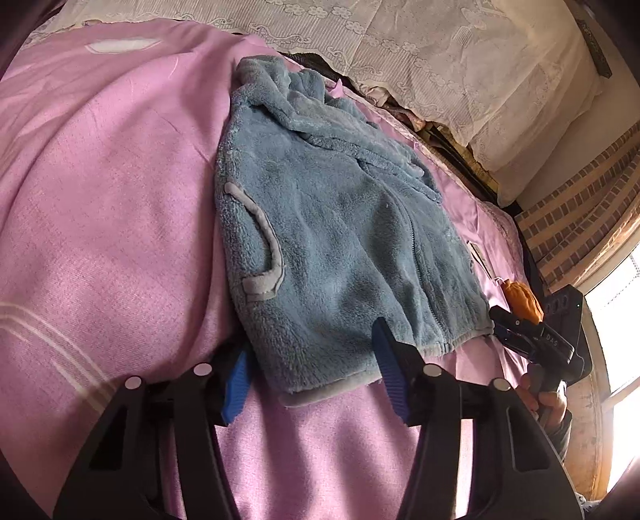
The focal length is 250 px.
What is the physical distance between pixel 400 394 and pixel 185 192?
0.139m

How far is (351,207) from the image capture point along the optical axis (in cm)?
20.1

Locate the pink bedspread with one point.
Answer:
[100,208]

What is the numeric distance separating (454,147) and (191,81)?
81.4cm

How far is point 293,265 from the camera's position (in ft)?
0.407

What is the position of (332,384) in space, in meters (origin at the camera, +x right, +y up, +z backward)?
(0.006, -0.052, -0.096)

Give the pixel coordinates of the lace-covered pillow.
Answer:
[460,60]

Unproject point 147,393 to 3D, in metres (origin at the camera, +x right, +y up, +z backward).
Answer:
(-0.058, -0.045, -0.060)

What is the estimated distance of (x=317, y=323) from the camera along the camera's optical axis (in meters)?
0.112

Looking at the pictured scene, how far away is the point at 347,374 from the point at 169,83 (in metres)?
0.275

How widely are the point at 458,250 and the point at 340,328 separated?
26.2 centimetres

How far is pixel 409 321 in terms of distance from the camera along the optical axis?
15.5cm

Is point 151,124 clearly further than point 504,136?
No

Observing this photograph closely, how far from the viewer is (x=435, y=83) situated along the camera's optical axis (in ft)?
1.699

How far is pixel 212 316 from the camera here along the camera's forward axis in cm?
9.4

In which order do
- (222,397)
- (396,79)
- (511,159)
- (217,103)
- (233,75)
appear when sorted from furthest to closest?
(511,159)
(396,79)
(233,75)
(217,103)
(222,397)

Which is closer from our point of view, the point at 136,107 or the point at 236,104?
the point at 136,107

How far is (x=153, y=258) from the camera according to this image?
0.091 metres

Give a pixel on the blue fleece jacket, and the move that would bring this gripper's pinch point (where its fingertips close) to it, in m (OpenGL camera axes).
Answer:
(332,224), offset (0.010, 0.061, -0.039)

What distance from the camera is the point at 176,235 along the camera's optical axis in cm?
10.3
